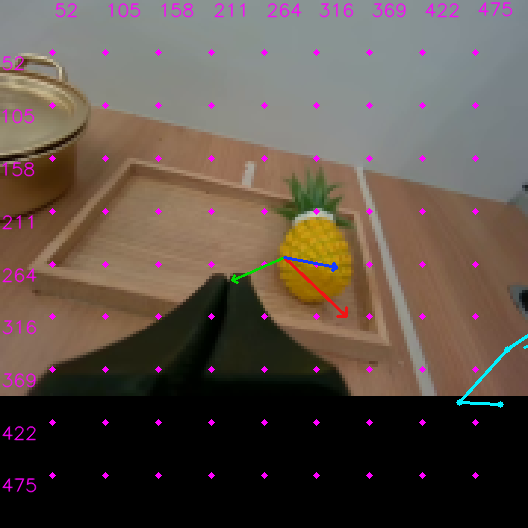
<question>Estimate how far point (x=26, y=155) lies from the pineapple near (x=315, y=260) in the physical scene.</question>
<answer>around 23.1 cm</answer>
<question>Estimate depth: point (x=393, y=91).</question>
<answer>around 42.9 cm</answer>
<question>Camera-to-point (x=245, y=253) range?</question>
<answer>around 29.7 cm</answer>
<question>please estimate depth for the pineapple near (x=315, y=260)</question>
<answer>around 23.7 cm</answer>
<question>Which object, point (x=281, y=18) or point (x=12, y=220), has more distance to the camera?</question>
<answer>point (x=281, y=18)</answer>
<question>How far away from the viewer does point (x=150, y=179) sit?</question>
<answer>around 34.7 cm</answer>
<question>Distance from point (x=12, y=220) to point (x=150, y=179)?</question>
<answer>around 12.5 cm</answer>
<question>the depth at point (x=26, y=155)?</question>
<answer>around 24.0 cm</answer>
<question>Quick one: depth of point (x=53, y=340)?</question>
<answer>around 20.9 cm</answer>
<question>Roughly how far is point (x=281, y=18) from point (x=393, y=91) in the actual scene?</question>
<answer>around 17.7 cm</answer>
